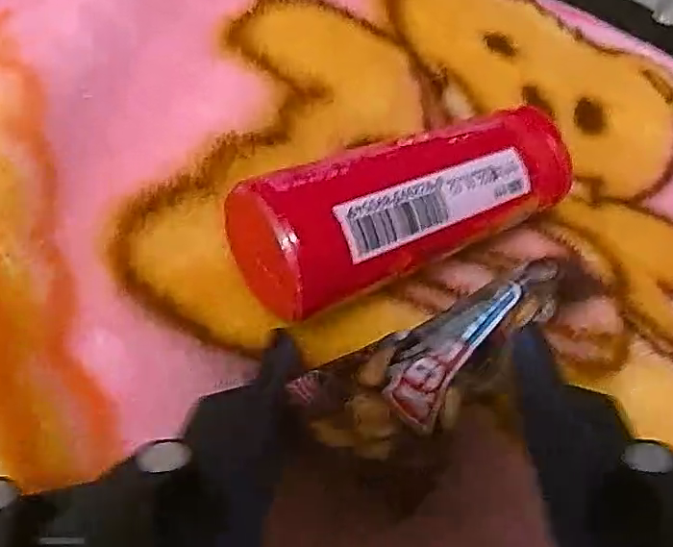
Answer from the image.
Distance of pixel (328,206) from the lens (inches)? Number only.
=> 4.6
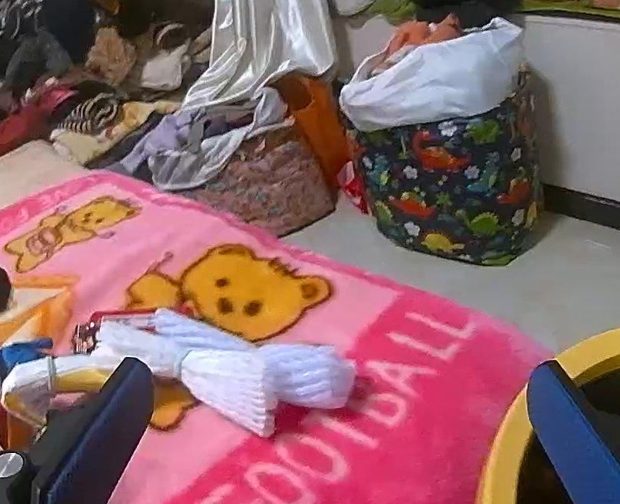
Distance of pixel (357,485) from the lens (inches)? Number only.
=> 10.0
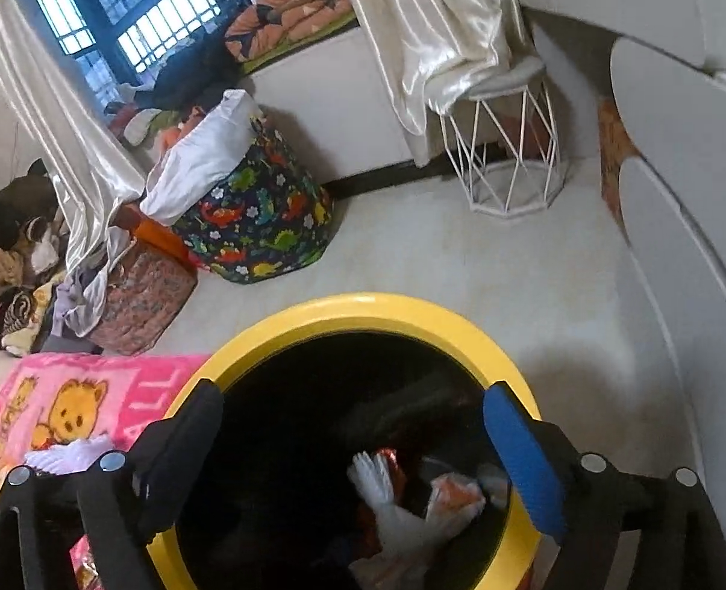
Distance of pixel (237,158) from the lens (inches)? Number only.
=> 39.5
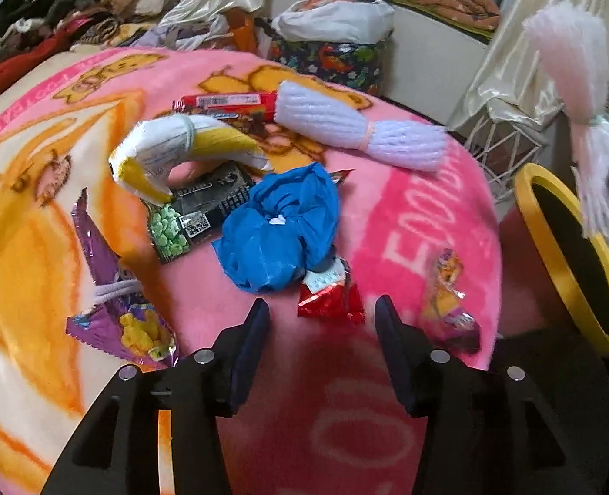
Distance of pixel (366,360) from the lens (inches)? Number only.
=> 4.7
